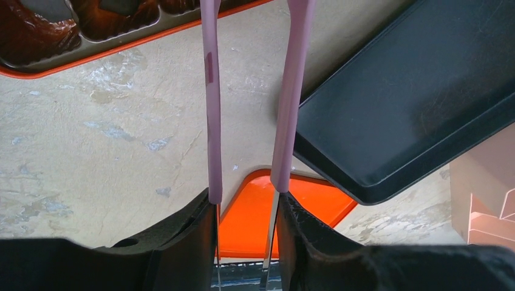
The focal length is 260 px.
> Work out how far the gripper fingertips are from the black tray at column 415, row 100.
approx. 0.238 m
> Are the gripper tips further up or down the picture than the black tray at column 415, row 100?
down
